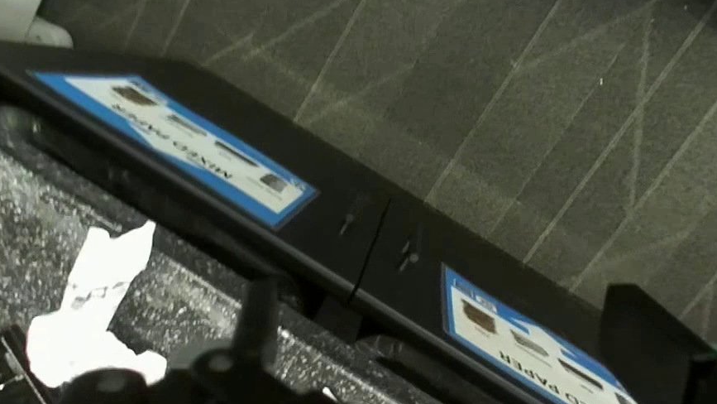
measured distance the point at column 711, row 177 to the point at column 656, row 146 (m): 0.114
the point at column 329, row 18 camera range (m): 1.192
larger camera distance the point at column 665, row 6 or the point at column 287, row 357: point at column 665, row 6
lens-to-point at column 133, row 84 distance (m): 0.761
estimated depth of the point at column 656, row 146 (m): 1.159
